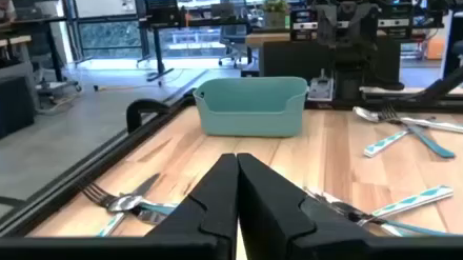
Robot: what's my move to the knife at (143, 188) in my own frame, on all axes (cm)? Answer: left by 9.6 centimetres / down by 21.0 centimetres / forward by 31.0 centimetres
